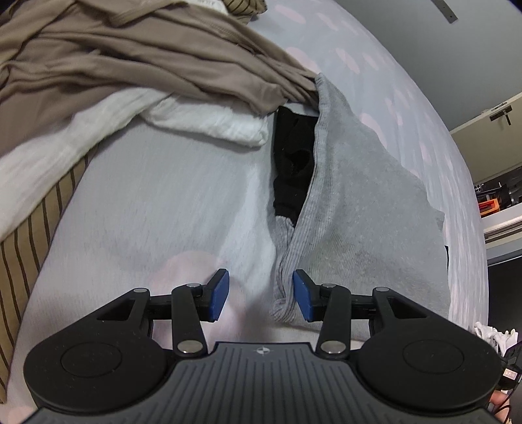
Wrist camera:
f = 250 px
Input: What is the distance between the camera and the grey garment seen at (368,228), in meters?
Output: 0.235
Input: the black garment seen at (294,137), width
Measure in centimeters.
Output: 3.2
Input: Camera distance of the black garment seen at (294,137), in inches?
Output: 8.5
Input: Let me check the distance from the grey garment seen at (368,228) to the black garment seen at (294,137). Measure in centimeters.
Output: 11.8
